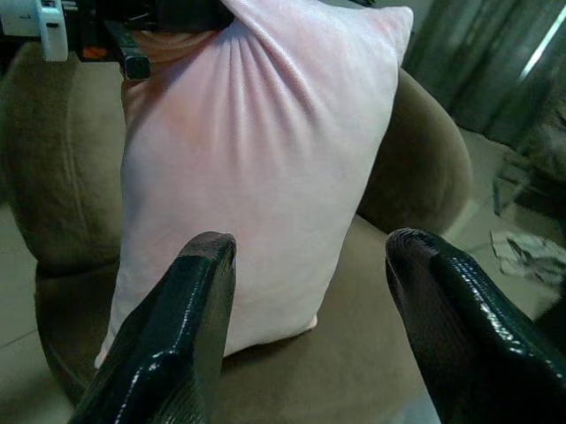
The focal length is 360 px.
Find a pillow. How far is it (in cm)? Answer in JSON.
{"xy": [257, 169], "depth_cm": 29.0}
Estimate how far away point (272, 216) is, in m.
0.32
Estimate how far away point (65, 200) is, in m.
0.47
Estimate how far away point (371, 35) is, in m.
0.32
